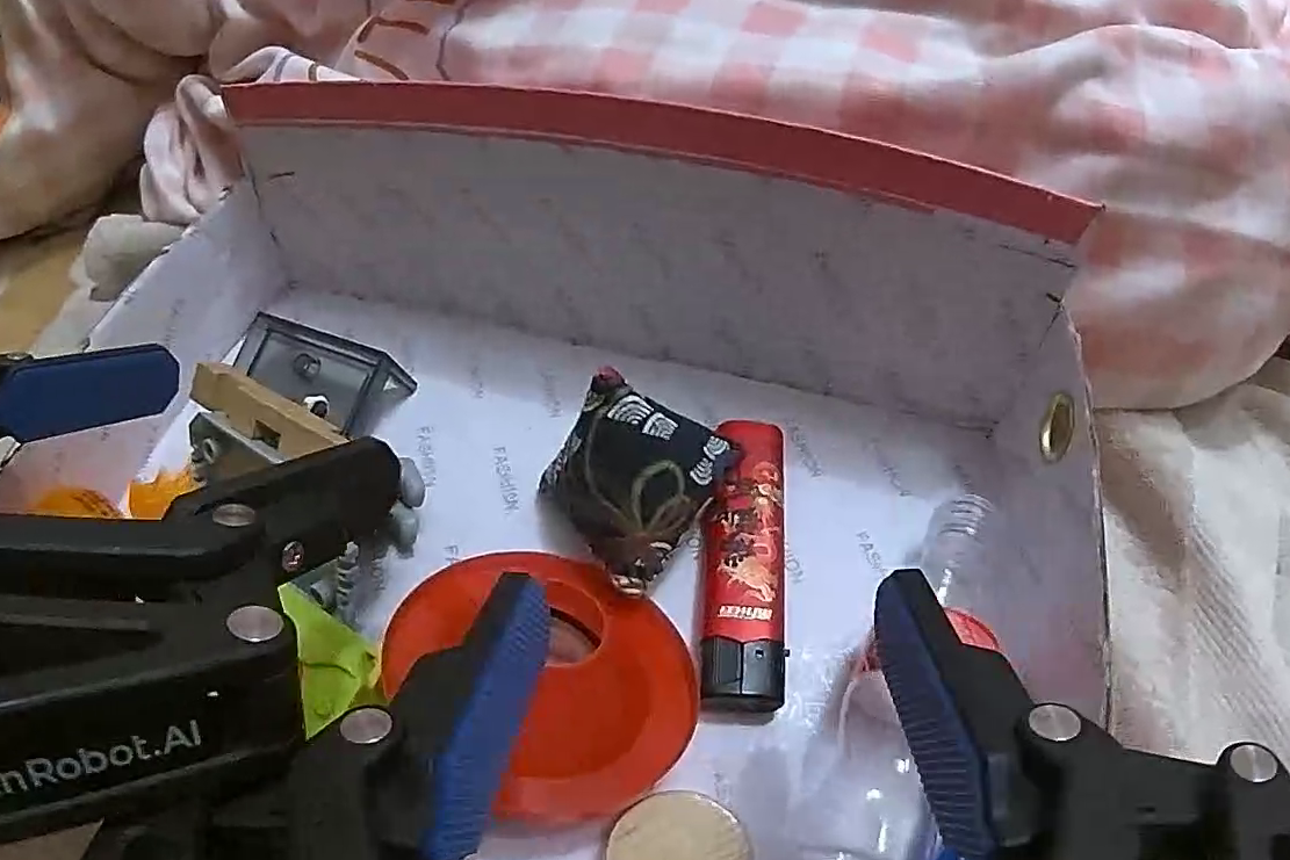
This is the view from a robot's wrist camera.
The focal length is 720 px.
Can the hand, opened 9 centimetres, get around the black pouch?
Answer: Yes.
Can the hand, opened 4 centimetres, get around the red lighter?
Answer: Yes.
Distance from the orange disc @ <588, 691> to the red lighter @ <744, 563>? Tell me briefly.
Answer: My estimate is 5.3 centimetres.
Please tell me the depth of the wooden disc @ <680, 859> as seen from the camera. Tell me briefly.
Answer: It's 12.3 centimetres away.
